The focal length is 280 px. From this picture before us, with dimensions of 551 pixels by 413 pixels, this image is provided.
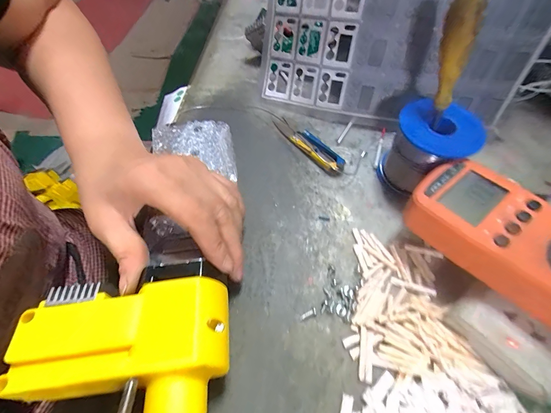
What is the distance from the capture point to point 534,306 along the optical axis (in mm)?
169

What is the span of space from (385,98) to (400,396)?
0.266 meters

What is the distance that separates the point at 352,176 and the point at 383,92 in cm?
9.8

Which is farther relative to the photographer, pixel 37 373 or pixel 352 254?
pixel 352 254

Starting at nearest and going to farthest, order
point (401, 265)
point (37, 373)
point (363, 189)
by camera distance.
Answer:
point (37, 373)
point (401, 265)
point (363, 189)

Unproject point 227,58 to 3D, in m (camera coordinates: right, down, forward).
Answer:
(-0.067, -0.206, 0.386)

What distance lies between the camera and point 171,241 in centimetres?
20.5

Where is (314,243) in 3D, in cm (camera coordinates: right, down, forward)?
(3.3, 3.2, 23.8)

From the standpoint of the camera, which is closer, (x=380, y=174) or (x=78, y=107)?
(x=78, y=107)

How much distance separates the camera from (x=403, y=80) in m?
0.281

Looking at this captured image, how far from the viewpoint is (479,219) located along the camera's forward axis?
7.30 inches

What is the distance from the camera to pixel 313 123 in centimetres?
31.9

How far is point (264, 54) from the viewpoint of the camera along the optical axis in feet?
1.062

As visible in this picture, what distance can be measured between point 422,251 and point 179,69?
2.169 metres

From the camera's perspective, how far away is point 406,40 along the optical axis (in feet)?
0.817

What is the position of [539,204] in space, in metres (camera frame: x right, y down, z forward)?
(0.177, -0.001, 0.185)

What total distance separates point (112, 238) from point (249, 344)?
117mm

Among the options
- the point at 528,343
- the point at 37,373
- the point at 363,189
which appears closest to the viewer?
the point at 37,373

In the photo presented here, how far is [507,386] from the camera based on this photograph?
0.587 ft

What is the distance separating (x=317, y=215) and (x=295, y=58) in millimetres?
180

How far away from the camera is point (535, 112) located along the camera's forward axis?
1.073 ft

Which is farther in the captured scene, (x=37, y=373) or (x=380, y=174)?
(x=380, y=174)

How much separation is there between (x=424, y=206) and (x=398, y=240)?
52 mm
